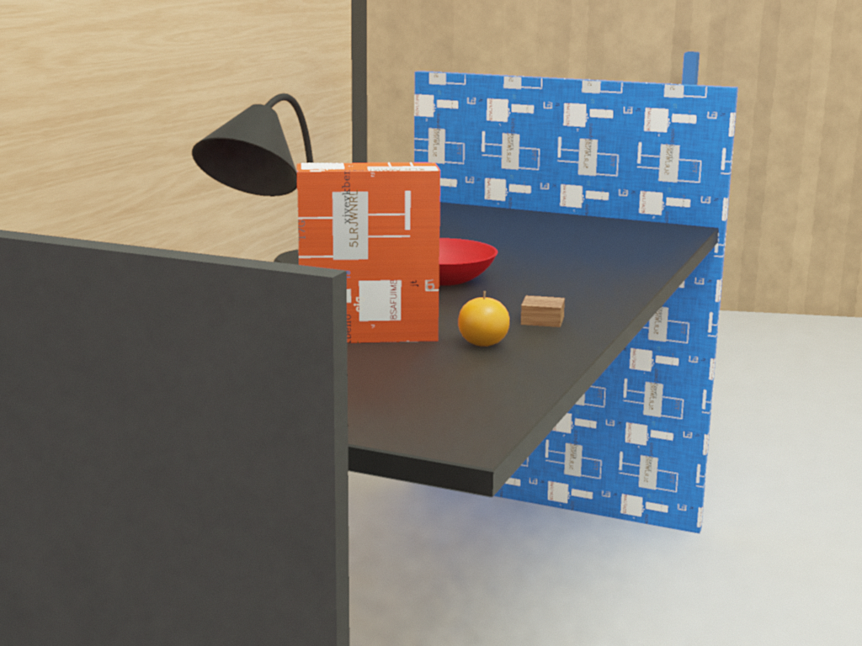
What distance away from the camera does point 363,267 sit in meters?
1.534

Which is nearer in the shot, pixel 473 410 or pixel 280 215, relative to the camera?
pixel 473 410

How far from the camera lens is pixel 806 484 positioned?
2649 mm

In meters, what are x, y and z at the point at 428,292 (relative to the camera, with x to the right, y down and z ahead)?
(-0.004, -0.038, 1.552)

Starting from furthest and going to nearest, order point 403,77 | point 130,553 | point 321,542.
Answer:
point 403,77
point 130,553
point 321,542

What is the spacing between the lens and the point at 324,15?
2334 millimetres

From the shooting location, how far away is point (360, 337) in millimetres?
1560

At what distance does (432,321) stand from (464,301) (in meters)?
0.196

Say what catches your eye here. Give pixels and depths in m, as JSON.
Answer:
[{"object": "block", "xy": [542, 311], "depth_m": 1.637}]

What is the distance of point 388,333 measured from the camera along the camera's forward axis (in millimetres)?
1562

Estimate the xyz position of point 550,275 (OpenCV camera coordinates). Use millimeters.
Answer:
(183, -73, 1899)

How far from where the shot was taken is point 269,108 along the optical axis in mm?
1680

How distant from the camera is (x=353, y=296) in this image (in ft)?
5.063

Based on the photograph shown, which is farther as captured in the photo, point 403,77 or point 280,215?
point 403,77

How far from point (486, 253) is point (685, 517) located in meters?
0.828

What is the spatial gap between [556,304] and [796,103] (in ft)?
7.725

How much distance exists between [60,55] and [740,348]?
2.383 m

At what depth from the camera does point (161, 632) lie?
93.0cm
